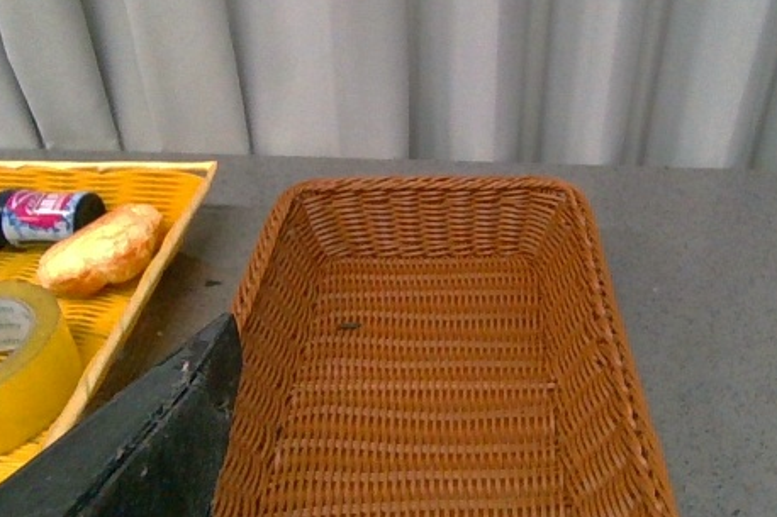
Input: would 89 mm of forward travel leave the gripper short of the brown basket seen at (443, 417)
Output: Yes.
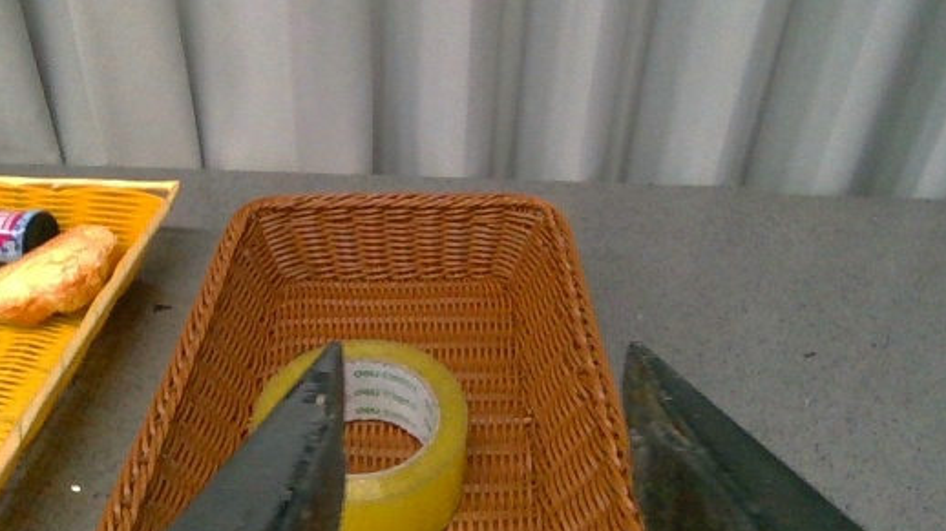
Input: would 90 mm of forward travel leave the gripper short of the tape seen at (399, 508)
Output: Yes.
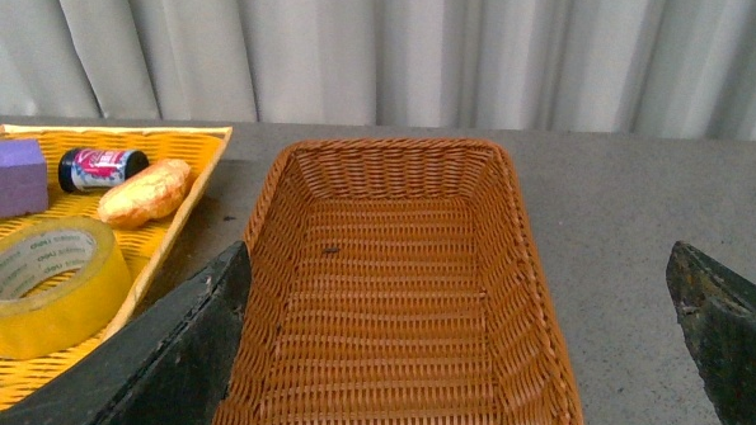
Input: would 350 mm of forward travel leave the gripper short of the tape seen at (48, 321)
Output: No.
